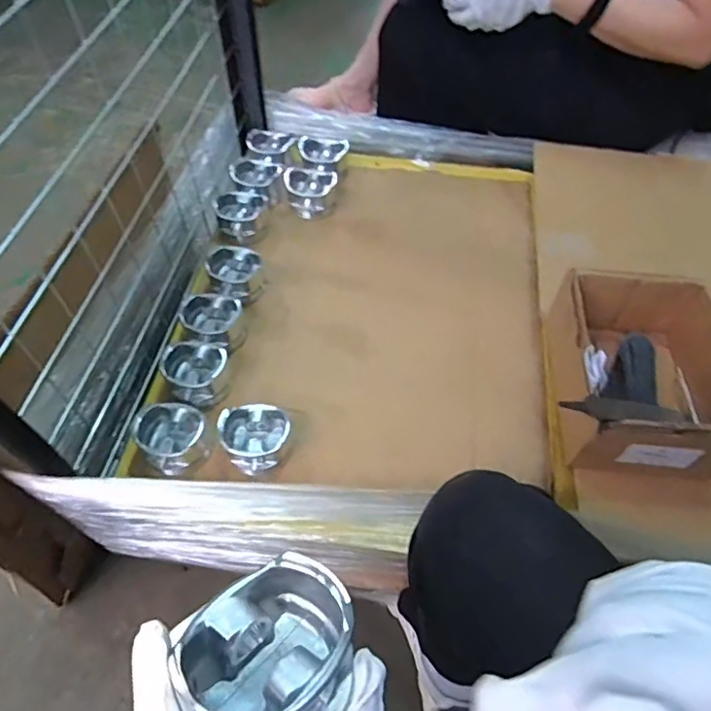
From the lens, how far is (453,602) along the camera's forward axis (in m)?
0.405

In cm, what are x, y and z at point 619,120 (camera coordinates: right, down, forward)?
(50.3, -44.7, 105.7)

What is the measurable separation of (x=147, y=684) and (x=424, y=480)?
0.441m

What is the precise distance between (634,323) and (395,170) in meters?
0.446

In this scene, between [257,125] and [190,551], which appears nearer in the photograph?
[190,551]

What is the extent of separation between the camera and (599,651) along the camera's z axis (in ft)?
0.561

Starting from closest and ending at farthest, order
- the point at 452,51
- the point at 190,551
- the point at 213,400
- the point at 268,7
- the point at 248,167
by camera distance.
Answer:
the point at 190,551 < the point at 213,400 < the point at 248,167 < the point at 452,51 < the point at 268,7

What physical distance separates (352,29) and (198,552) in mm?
1460

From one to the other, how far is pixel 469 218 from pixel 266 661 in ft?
2.394

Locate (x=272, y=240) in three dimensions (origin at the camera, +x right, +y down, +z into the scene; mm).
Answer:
(-123, -171, 823)

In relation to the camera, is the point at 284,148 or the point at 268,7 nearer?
the point at 284,148

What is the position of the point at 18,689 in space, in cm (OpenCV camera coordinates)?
(-44.1, 43.8, 72.8)

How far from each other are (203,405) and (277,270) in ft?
0.739

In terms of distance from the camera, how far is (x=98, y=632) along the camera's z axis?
770 millimetres

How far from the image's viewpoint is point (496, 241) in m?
0.821

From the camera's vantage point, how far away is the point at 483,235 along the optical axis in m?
0.834

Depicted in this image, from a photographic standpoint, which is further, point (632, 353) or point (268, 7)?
point (268, 7)

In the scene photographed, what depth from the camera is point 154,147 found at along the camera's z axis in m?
0.639

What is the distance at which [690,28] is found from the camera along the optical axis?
0.735 metres

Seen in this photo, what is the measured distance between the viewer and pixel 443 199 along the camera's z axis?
88.8cm

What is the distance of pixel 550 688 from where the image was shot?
0.170m

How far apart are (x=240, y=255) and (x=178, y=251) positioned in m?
0.081

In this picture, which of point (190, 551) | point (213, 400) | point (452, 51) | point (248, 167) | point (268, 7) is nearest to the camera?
point (190, 551)
